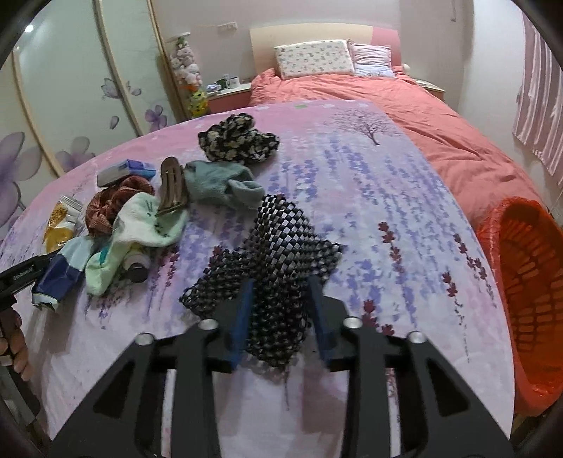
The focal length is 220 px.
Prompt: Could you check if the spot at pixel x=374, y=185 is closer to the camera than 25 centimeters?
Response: Yep.

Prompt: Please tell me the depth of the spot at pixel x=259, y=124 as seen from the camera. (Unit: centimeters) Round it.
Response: 30 centimeters.

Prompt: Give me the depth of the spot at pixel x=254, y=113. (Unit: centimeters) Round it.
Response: 34 centimeters.

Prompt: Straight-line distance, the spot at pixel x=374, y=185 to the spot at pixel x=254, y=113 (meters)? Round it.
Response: 0.26 meters.

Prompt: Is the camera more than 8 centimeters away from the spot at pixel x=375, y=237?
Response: Yep.

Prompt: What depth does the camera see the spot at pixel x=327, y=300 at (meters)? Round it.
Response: 0.09 meters.

